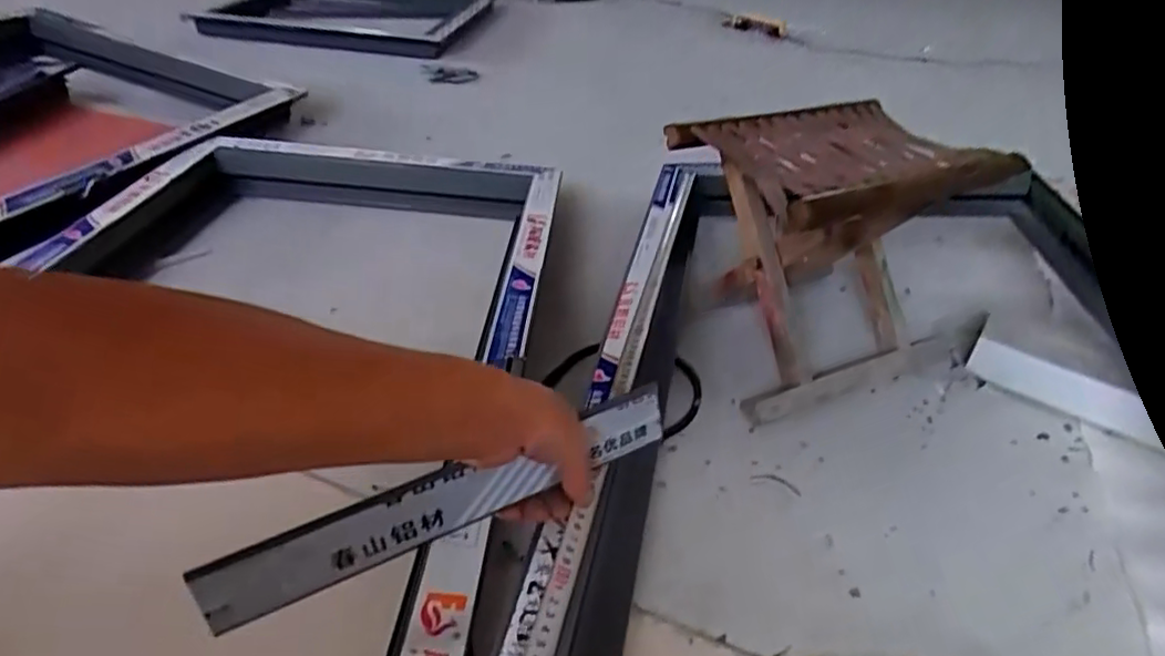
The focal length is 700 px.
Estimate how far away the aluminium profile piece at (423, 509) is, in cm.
45.6
